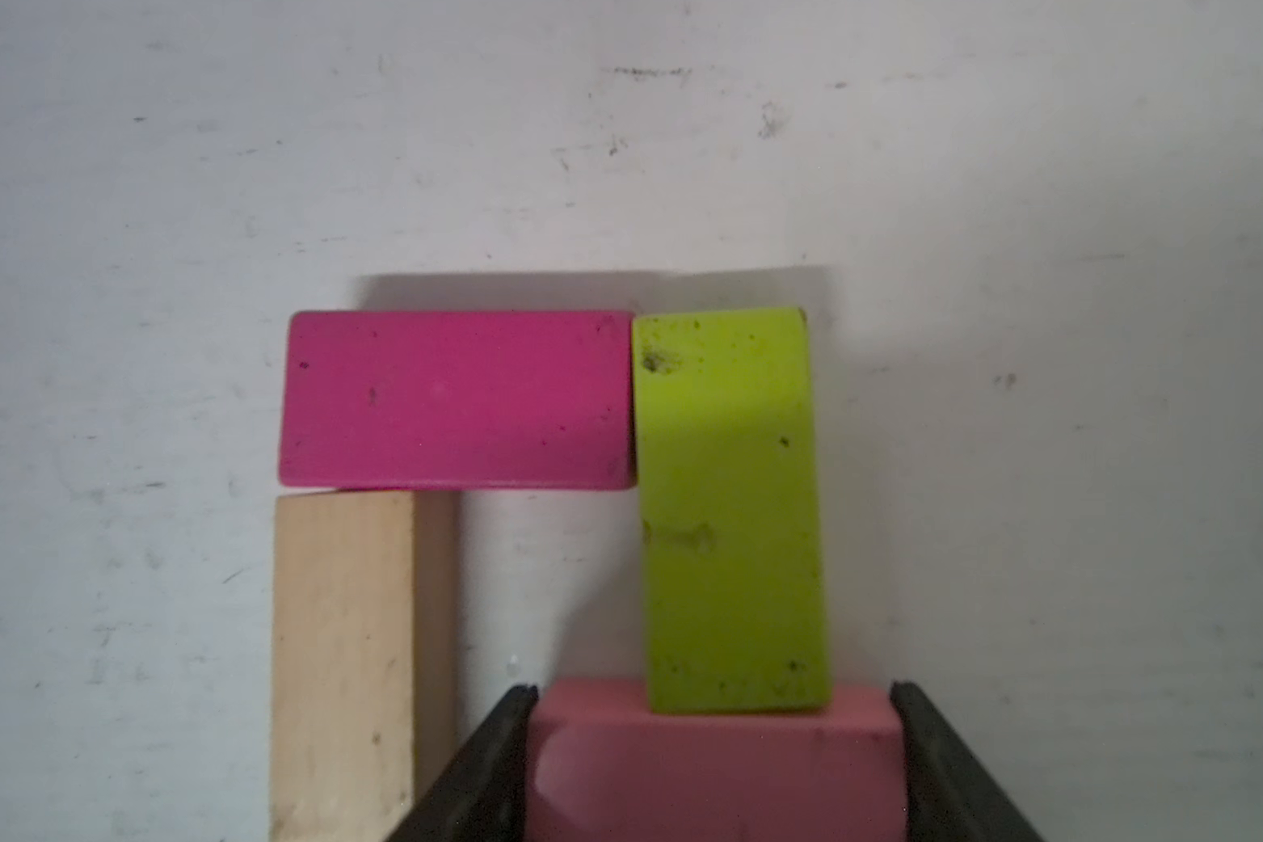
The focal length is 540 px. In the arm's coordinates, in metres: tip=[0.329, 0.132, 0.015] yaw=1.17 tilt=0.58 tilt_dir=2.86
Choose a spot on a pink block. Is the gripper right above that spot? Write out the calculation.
Pink block: pixel (714, 781)
Spot straight below the gripper: (716, 713)
Offset right in the image ≈ 0.001 m
Offset up in the image ≈ -0.004 m
Image right, in the arm's axes = (cos(yaw), sin(yaw)) = (cos(1.17), sin(1.17)) = (0.390, 0.921)
Image up, in the arm's axes = (-sin(yaw), cos(yaw)) = (-0.921, 0.390)
Move = offset right × image right + offset up × image up = 0.001 × (0.390, 0.921) + (-0.004) × (-0.921, 0.390) = (0.004, -0.001) m
Goal = tip + move = (0.329, 0.132) + (0.004, -0.001) = (0.333, 0.131) m
Distance to move = √(0.004² + (-0.001)²) = 0.004 m
Lined up (within 0.02 m)? 0.004 < 0.02, so yes
